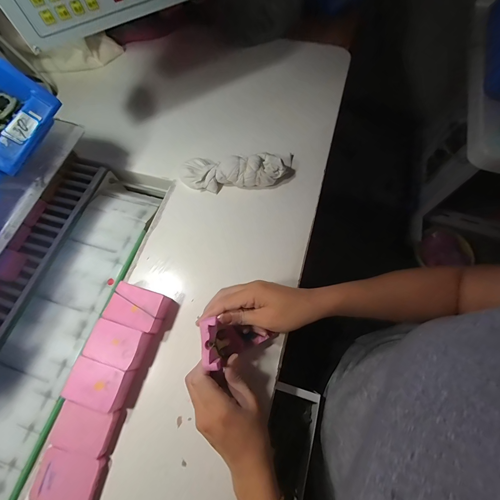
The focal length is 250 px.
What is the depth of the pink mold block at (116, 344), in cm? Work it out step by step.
Opposite edges: (90, 335), (143, 355)
Actual size ≈ 7.7 cm
Size in pixels = sqrt((143 - 90)^2 + (355 - 335)^2) = 57 px
Distance from the camera = focal length * actual size / size in pixels = 250 * 7.7 / 57 = 33.8 cm
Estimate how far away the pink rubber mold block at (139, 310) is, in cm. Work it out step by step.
Opposite edges: (110, 299), (173, 321)
Actual size ≈ 9.5 cm
Size in pixels = sqrt((173 - 110)^2 + (321 - 299)^2) = 67 px
Distance from the camera = focal length * actual size / size in pixels = 250 * 9.5 / 67 = 35.4 cm
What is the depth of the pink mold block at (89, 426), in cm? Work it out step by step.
Opposite edges: (54, 422), (113, 437)
Actual size ≈ 7.4 cm
Size in pixels = sqrt((113 - 54)^2 + (437 - 422)^2) = 61 px
Distance from the camera = focal length * actual size / size in pixels = 250 * 7.4 / 61 = 30.3 cm
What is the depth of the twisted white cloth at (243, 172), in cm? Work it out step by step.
Opposite edges: (180, 178), (292, 168)
Actual size ≈ 19.5 cm
Size in pixels = sqrt((292 - 180)^2 + (178 - 168)^2) = 112 px
Distance from the camera = focal length * actual size / size in pixels = 250 * 19.5 / 112 = 43.5 cm
